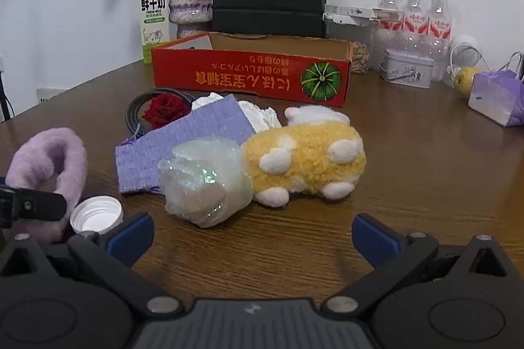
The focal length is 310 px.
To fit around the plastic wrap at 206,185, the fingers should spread 2.2 inches.
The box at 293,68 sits 16.9 inches from the camera.
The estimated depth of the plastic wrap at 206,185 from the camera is 7.2 inches.
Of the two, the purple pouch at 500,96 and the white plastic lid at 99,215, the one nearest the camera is the white plastic lid.
